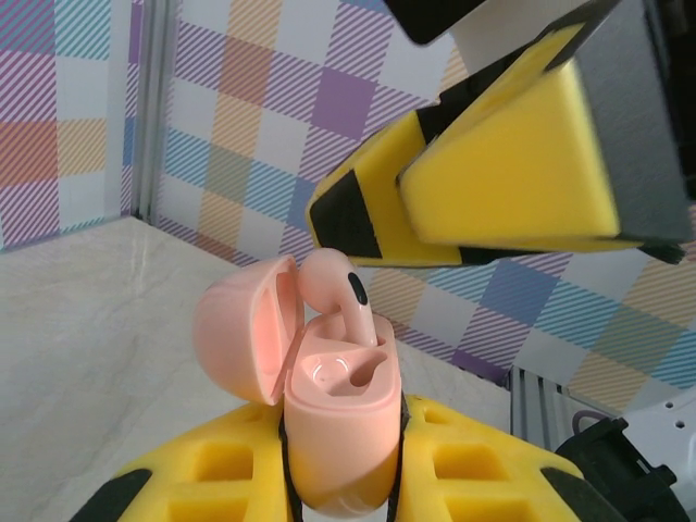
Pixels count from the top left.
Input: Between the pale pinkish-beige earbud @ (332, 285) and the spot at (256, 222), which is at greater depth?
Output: spot at (256, 222)
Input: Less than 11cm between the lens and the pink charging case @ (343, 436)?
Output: Yes
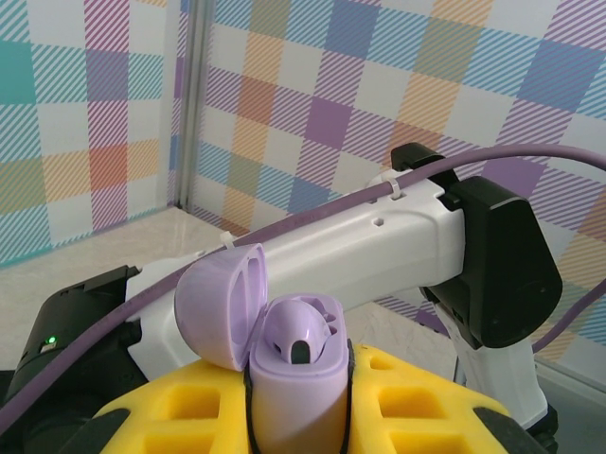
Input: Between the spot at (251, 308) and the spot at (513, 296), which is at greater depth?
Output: spot at (513, 296)
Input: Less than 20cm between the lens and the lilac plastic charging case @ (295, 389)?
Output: Yes
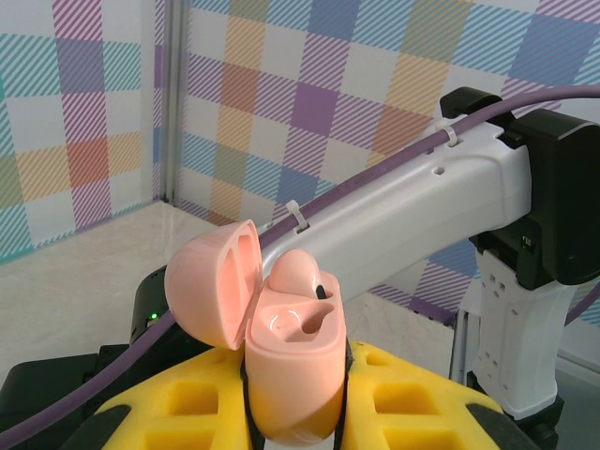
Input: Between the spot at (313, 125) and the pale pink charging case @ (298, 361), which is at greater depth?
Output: spot at (313, 125)
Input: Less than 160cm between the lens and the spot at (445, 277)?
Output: Yes
